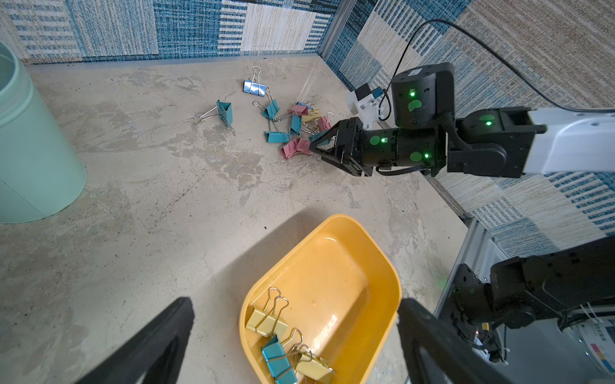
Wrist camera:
Sideways, where's the teal binder clip at pixel column 225, row 111 compared to the fingertips? Give it in inches. Reply in plain English. -> It's 5 inches left.
how far in front of the tool tip is the yellow binder clip at pixel column 266, row 324, along the approach
Give it in inches. Reply in plain English. -> Close to 5 inches.
The gripper must shift which way to line up with the yellow binder clip at pixel column 266, row 324, left or right? Reply in plain English. -> That's left.
How far is it, along the gripper's heading, from the fingertips to the teal binder clip at pixel column 225, row 111? Give it in inches. Reply in plain English. -> 15 inches along the approach axis.
